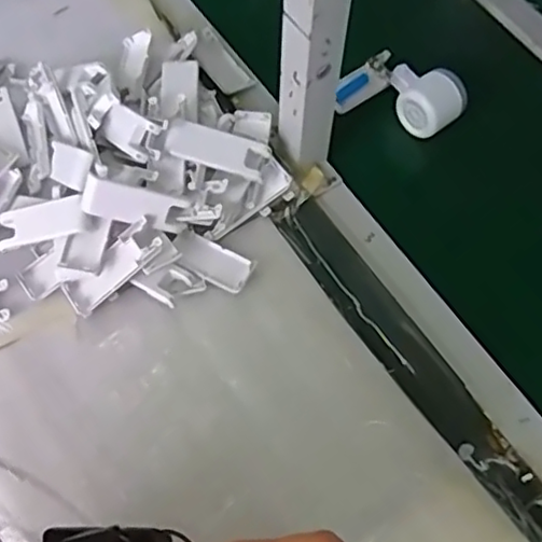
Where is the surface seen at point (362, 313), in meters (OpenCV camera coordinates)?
(0.090, 0.042, 0.639)

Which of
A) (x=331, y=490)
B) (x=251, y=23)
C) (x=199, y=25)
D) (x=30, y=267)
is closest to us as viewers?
(x=331, y=490)

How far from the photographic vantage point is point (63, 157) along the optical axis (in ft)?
2.147

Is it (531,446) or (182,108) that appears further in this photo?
(182,108)

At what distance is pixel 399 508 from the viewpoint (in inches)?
21.38

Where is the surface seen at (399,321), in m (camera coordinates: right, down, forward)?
(0.124, 0.050, 0.633)

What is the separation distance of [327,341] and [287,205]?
0.161 meters

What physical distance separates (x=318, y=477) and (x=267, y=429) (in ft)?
0.203

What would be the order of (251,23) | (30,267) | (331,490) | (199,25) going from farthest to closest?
(251,23) → (199,25) → (30,267) → (331,490)

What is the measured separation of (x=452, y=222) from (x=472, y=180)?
0.197 ft

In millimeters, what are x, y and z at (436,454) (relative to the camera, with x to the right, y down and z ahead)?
(143, 158, 556)

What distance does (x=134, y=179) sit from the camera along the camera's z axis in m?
0.633

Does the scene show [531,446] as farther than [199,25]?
No

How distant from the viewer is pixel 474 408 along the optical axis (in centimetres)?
59.5

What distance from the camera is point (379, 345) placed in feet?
2.035

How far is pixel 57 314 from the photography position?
0.613m

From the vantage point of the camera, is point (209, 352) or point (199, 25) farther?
point (199, 25)

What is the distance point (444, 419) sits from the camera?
58.9cm

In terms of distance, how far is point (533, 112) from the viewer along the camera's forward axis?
2.688 ft

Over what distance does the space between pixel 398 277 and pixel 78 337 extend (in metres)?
0.321

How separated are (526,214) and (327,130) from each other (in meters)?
0.339

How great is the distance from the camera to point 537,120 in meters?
0.823

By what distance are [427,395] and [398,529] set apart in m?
0.124
